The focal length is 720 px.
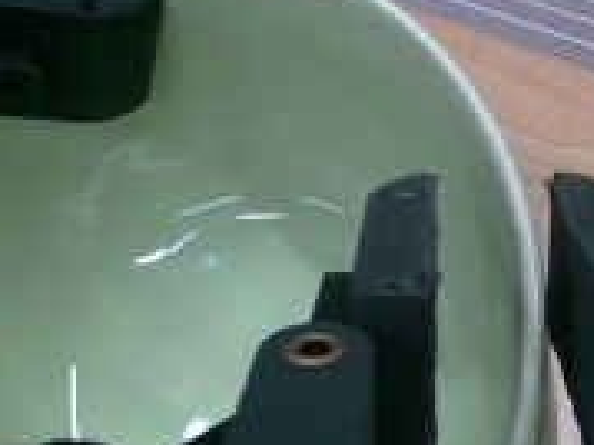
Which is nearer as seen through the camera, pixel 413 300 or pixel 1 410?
pixel 413 300

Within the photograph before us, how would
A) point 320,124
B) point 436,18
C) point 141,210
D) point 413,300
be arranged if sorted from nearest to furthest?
1. point 413,300
2. point 320,124
3. point 141,210
4. point 436,18

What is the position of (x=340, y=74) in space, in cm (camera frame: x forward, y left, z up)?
(11.4, -0.7, 2.3)

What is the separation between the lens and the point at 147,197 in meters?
0.15

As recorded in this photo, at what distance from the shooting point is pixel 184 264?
0.16 meters

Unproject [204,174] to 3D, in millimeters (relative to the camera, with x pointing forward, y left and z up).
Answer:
(154, 18, 10)

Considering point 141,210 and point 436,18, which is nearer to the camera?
point 141,210

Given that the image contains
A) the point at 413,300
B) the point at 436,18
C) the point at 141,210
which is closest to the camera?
the point at 413,300

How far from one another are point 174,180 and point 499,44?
0.17 m

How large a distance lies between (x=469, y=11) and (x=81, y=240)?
202 mm

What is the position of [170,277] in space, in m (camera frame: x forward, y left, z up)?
(0.162, 0.026, -0.011)

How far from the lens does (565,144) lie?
0.23 metres

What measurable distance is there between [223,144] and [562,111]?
0.470 ft

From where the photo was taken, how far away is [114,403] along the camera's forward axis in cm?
16.0

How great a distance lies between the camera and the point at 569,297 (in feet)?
0.26

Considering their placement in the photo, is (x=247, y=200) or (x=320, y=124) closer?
(x=320, y=124)

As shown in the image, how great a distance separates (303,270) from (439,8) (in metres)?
0.18

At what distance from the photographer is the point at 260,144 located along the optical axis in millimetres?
145

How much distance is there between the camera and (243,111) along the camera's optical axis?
0.452 ft

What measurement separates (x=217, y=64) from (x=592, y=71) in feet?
0.56

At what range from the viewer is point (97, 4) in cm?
10.8

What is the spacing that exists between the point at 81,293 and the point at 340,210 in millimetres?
53

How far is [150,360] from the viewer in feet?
0.53
